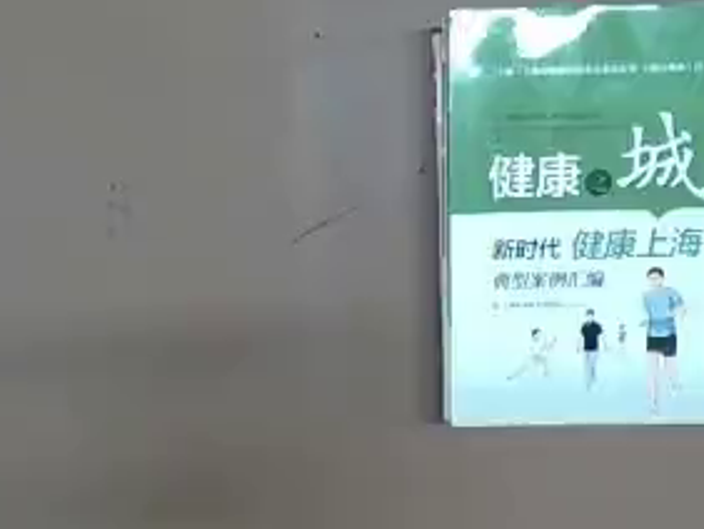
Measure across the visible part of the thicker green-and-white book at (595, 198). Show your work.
Actual span ≈ 24.2 cm
Opposite edges: (593, 4), (598, 426)
Apparent span = sqrt((598 - 593)^2 + (426 - 4)^2) = 422 px
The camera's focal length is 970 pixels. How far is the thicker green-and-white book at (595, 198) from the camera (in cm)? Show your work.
Distance = focal length * actual span / apparent span = 970 * 24.2 / 422 = 55.6 cm
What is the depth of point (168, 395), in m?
0.630
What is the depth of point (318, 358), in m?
0.622
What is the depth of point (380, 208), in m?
0.601
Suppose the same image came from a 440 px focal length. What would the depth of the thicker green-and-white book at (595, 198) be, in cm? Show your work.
Distance = focal length * actual span / apparent span = 440 * 24.2 / 422 = 25.2 cm
